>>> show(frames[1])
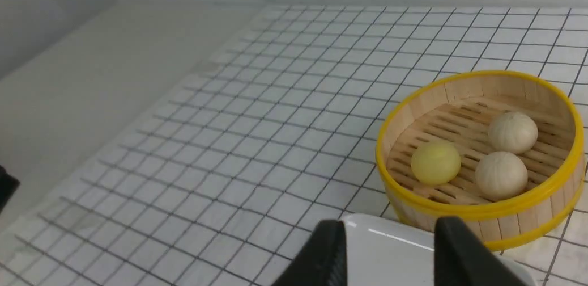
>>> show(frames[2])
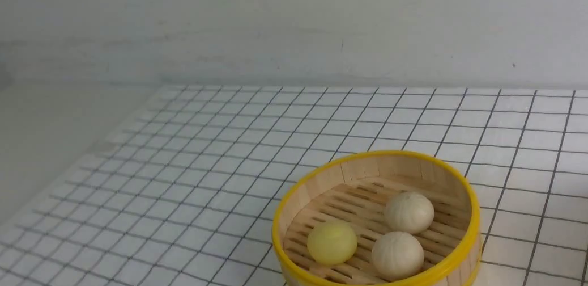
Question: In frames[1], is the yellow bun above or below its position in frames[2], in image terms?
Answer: above

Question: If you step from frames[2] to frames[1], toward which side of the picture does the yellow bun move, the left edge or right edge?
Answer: right edge

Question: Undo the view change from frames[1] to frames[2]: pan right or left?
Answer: left

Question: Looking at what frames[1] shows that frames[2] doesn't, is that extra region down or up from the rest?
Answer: down

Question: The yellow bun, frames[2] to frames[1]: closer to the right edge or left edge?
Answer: right edge

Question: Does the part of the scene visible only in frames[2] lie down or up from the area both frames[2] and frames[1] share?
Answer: up

